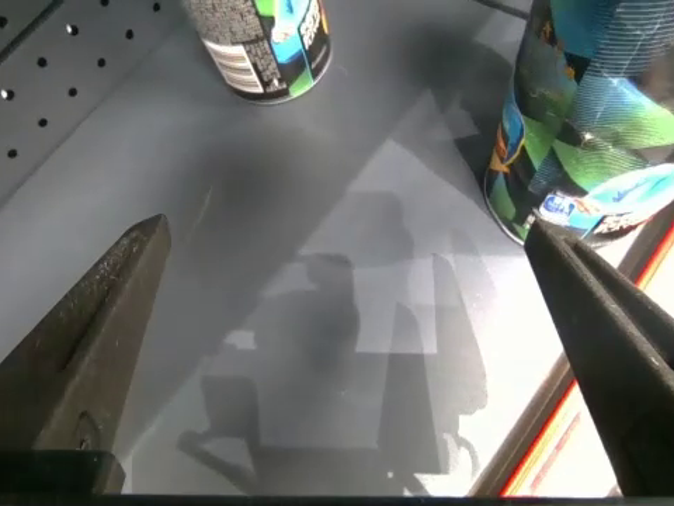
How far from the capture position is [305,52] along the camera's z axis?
240 millimetres

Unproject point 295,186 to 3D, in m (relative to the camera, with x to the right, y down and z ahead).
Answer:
(-0.021, -0.035, 0.236)

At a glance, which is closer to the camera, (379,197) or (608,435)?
(608,435)

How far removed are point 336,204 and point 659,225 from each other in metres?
0.143

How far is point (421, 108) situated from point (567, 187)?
100mm

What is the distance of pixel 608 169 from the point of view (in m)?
0.142

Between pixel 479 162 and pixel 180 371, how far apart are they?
0.566 ft

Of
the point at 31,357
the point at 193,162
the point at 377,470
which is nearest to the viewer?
the point at 31,357

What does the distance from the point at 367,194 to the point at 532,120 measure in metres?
0.092

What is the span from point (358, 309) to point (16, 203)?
212 mm

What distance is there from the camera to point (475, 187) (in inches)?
8.71

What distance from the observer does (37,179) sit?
0.861 ft

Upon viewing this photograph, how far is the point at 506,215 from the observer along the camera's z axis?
204 millimetres

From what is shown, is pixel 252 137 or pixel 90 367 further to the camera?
pixel 252 137

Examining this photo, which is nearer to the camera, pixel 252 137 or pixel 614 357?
pixel 614 357

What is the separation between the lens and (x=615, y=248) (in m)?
0.203

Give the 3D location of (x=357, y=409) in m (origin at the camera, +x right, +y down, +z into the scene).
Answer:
(0.009, 0.066, 0.192)

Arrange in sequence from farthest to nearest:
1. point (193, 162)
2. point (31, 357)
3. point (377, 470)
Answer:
1. point (193, 162)
2. point (377, 470)
3. point (31, 357)

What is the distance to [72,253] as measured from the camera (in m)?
0.239

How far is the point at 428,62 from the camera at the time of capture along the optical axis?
244 millimetres

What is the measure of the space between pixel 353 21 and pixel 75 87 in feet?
0.544

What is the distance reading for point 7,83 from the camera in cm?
23.0

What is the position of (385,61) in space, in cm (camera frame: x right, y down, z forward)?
(2.6, -10.4, 24.9)
